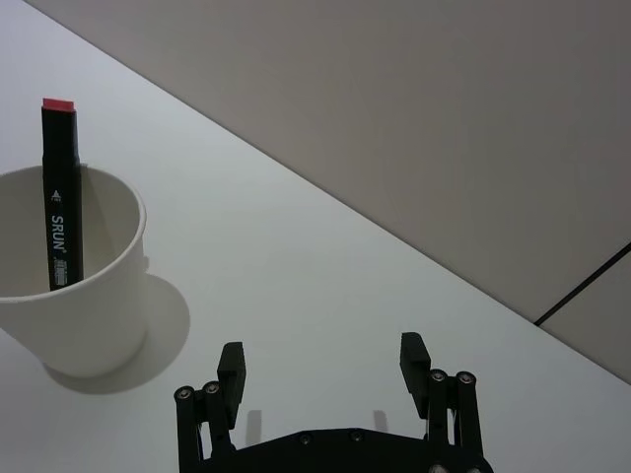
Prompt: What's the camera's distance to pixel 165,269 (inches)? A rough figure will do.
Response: 13 inches.

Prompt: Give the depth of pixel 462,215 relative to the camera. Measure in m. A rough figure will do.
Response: Around 0.32 metres.

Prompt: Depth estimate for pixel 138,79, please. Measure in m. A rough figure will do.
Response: About 0.46 metres.

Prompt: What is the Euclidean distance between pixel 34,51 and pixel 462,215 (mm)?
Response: Around 530 millimetres.

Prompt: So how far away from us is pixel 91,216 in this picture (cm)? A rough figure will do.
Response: 22 centimetres or so.

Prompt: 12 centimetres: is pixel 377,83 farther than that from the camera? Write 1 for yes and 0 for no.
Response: 1

